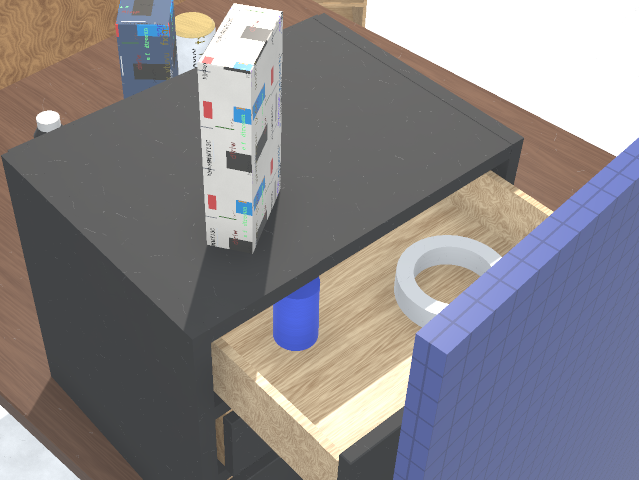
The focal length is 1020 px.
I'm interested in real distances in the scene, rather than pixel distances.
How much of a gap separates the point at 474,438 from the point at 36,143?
20.66 inches

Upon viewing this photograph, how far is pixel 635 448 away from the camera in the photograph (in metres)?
1.178

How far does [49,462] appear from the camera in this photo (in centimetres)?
180.2

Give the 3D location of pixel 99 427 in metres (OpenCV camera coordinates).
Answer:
(-0.235, 0.200, 1.093)

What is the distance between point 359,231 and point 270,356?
13.6 cm

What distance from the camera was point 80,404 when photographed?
3.639 feet

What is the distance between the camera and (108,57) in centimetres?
160.9

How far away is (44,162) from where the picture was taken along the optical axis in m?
0.926

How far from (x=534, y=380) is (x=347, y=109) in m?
0.419

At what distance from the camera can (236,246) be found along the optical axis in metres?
0.848

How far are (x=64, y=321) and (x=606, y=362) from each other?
52.4cm

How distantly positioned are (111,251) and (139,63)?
0.555m

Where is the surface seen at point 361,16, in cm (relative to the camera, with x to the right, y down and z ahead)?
(9.8, -51.4, 234.7)

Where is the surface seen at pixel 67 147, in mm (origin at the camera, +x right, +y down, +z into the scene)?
(-232, -85, 943)

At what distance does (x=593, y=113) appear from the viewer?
262.1 centimetres

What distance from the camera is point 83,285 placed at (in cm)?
91.9

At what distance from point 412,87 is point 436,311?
251 millimetres

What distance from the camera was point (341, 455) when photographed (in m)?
0.733
